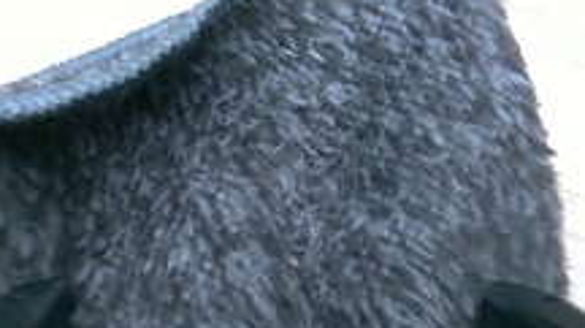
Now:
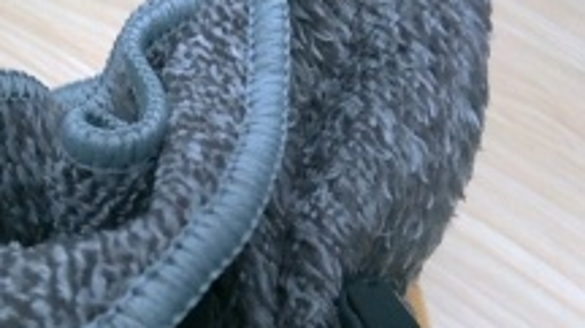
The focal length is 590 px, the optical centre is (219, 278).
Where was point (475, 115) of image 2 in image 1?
moved
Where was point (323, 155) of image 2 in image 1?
moved
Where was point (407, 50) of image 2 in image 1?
moved
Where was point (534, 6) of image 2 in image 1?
out of view
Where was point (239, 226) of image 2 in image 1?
moved
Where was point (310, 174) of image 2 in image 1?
moved
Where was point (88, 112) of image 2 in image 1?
out of view
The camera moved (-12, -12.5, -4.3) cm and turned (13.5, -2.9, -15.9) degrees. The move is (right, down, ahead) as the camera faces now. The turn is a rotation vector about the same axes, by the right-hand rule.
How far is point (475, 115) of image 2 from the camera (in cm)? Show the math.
In image 1: it moved, so can't triangulate
Depth by eye ≈ 9.8 cm
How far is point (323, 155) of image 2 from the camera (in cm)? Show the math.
In image 1: it moved, so can't triangulate
Depth by eye ≈ 9.4 cm
